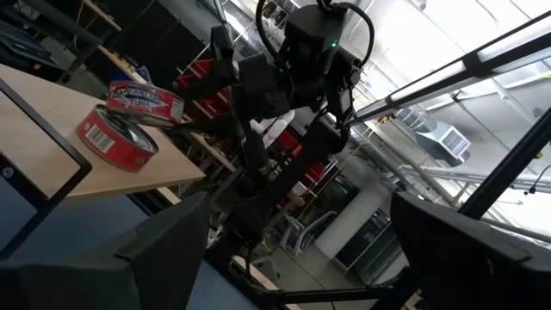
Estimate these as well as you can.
Does the point at column 17, row 252 or the point at column 270, row 268 sit farther from the camera?
The point at column 270, row 268
Does the point at column 170, row 75 or the point at column 116, row 242 sit farther from the camera?
The point at column 170, row 75
Does the point at column 346, row 81 or the point at column 169, row 18 sit farther from the camera?
The point at column 169, row 18
